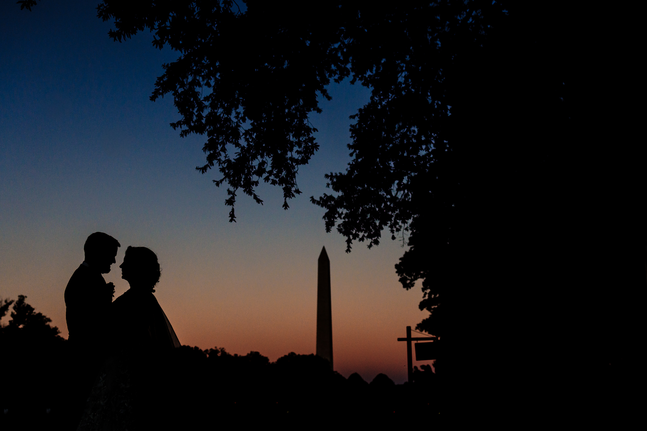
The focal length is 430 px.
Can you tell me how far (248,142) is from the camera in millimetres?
9172

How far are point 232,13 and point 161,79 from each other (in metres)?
1.93

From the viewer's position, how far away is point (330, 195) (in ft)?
38.0

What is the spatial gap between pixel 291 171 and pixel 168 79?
3.07 metres

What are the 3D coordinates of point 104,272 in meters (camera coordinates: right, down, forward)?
(-1.63, 0.43, 3.23)

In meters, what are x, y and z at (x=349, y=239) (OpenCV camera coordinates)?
(0.68, 0.63, 11.30)

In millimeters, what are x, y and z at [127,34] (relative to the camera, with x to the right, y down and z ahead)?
(-2873, -2666, 6375)

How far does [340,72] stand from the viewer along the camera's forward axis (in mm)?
9156

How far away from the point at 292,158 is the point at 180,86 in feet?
8.81

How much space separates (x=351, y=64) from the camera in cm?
901

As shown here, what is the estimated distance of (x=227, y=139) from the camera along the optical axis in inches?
357

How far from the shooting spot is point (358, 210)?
36.8ft

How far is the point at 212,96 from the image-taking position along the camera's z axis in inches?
340

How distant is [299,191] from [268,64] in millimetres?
2880

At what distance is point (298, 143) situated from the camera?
30.8 ft

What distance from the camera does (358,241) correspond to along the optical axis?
449 inches

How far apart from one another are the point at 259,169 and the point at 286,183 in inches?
25.7
